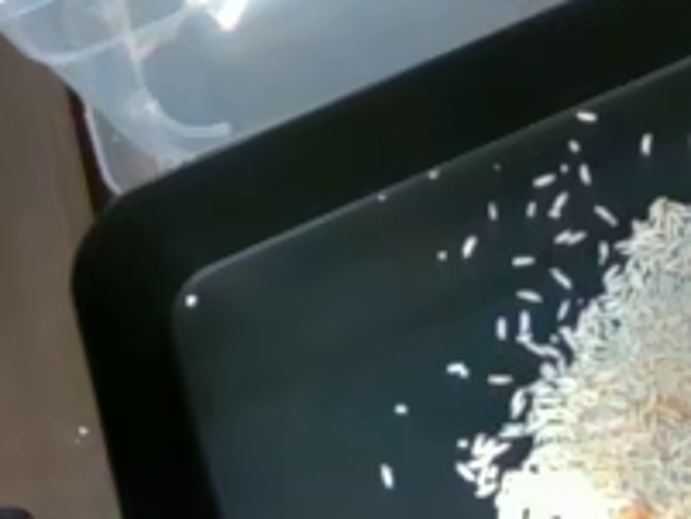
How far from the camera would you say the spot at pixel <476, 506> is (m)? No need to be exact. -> It's roughly 0.30 m from the lens.
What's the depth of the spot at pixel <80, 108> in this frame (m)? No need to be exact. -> Its depth is about 0.39 m.
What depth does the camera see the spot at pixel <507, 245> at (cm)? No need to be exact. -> 32 cm from the camera.
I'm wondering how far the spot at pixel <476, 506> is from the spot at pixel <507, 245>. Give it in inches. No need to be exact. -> Roughly 3 in.
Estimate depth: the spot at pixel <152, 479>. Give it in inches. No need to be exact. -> Maybe 12 in.
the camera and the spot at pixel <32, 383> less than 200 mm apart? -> No
